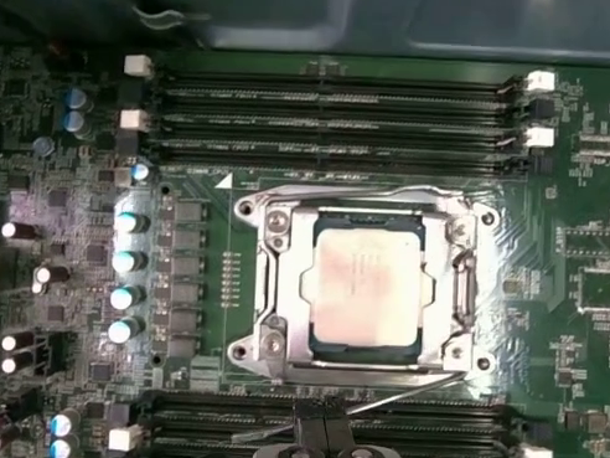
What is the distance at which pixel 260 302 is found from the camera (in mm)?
186

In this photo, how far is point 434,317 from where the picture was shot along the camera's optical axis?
0.185 m

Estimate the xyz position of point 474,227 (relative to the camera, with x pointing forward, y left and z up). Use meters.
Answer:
(0.189, -0.064, 0.000)

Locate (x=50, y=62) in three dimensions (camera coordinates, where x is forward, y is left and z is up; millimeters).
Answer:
(193, 102, 67)

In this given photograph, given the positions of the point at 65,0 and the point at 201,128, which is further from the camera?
the point at 201,128

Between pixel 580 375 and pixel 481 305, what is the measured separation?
0.155 ft

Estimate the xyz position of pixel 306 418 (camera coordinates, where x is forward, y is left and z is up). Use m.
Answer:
(0.140, -0.001, -0.054)

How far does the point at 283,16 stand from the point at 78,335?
142mm

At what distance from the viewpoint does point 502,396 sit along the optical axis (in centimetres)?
19.1

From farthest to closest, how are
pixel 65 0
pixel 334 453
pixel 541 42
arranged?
pixel 541 42, pixel 65 0, pixel 334 453

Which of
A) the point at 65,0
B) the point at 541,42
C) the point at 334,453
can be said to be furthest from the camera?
the point at 541,42

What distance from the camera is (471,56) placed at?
194 millimetres

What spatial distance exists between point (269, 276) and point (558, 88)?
0.447 feet

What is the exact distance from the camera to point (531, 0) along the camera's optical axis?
15.5 centimetres

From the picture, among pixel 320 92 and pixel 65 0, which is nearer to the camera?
pixel 65 0

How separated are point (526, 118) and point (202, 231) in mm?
129

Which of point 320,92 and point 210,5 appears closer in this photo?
point 210,5

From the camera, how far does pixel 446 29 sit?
176 mm

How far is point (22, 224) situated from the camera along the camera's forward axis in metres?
0.185

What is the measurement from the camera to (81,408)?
186mm

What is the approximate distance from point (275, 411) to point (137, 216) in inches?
3.54

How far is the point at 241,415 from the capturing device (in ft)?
0.610
